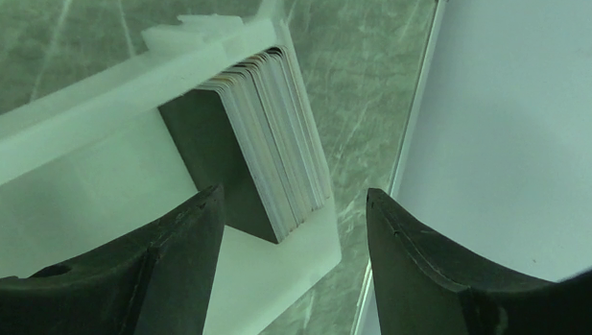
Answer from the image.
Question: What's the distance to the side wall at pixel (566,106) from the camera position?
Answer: approximately 0.292 meters

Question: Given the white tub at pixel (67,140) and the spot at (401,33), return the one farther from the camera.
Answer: the spot at (401,33)

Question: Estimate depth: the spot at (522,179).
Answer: approximately 0.314 meters

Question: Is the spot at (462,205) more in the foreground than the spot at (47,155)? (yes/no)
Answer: no

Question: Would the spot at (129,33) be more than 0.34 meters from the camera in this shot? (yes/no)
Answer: no

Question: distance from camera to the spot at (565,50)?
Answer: approximately 0.292 meters

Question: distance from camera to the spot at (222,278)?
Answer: approximately 0.200 meters

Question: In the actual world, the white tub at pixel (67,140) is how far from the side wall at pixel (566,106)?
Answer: approximately 0.315 meters

